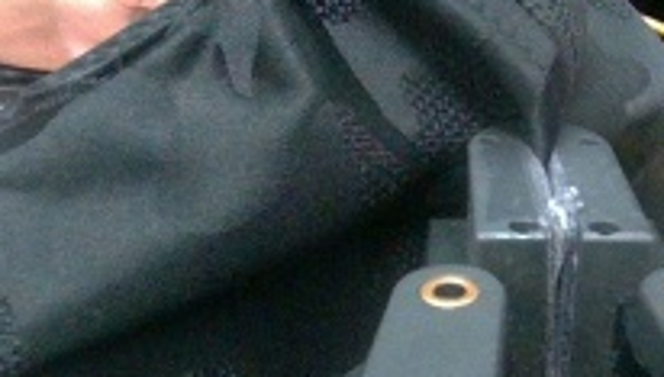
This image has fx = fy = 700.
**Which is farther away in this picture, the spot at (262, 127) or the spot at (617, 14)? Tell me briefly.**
The spot at (617, 14).

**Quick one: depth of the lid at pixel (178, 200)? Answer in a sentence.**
No lid in view, so I can't say.

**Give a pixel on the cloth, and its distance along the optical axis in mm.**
(504, 40), 109 millimetres

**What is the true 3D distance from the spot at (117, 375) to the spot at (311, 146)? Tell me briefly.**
Approximately 43 millimetres.

